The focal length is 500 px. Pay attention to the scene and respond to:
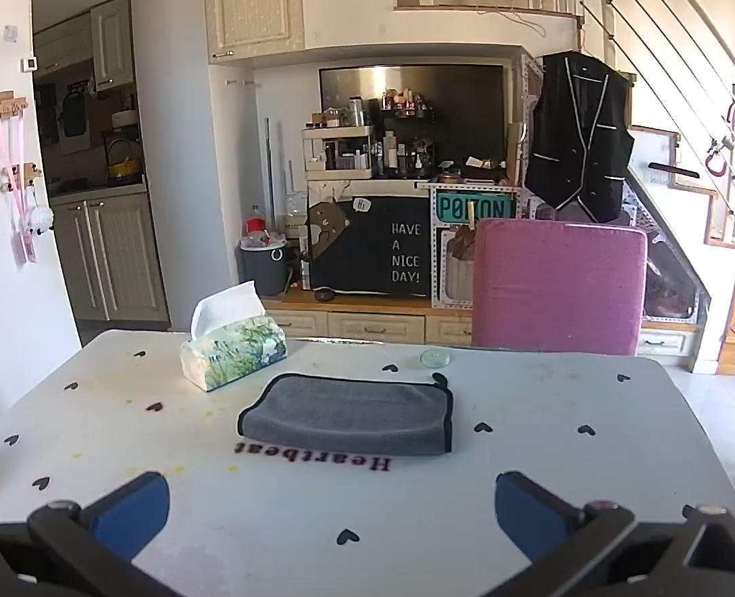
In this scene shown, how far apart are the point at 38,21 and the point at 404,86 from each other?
2087 mm

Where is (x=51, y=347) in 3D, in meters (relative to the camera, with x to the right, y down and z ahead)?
(-0.983, 0.132, 1.339)

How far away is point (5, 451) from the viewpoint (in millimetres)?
617

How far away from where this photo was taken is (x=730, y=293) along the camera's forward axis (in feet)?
6.616

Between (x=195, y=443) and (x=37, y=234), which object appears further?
(x=37, y=234)

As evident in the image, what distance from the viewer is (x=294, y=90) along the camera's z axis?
8.344 ft

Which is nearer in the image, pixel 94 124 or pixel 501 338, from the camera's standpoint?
pixel 501 338

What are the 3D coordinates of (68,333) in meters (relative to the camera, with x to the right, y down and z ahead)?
(-0.970, 0.094, 1.429)

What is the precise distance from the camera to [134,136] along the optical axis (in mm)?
2398

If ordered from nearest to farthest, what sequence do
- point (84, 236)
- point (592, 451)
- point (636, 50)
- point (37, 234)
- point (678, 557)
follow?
point (678, 557)
point (592, 451)
point (37, 234)
point (636, 50)
point (84, 236)

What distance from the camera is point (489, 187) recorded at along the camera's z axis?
2141 millimetres

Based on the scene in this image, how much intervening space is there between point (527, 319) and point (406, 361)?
1.264m

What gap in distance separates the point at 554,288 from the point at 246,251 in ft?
4.890

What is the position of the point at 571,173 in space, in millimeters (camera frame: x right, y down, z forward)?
(857, -536, 1949)

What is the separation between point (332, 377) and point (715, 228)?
2.116 meters

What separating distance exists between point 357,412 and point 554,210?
5.499 feet

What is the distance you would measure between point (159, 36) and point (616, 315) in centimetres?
245.6

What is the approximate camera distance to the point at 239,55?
2052 millimetres

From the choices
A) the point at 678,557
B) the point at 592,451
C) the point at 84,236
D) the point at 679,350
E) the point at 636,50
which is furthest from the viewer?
the point at 84,236

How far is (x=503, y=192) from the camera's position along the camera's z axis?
2.131 meters

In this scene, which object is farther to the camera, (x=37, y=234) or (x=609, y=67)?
(x=609, y=67)

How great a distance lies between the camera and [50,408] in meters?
0.739

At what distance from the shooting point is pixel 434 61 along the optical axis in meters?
2.360
